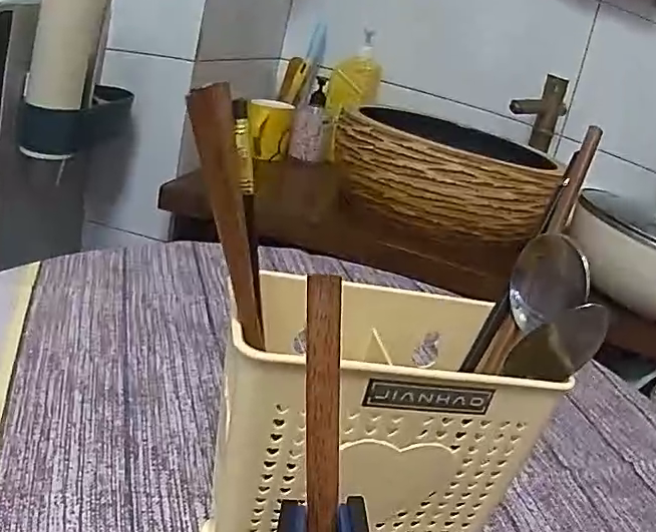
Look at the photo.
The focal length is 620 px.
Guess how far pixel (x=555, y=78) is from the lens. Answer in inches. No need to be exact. 41 inches or so.
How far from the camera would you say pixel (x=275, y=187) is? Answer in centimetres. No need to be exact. Pixel (x=275, y=187) sits about 97 centimetres away.
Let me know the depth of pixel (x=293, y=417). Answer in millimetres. I'd say 222 millimetres.
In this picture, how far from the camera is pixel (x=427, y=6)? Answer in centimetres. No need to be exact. 114 centimetres, roughly.
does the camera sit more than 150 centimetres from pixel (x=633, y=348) no
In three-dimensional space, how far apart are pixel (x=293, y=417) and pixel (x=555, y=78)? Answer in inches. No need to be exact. Close to 40 inches.
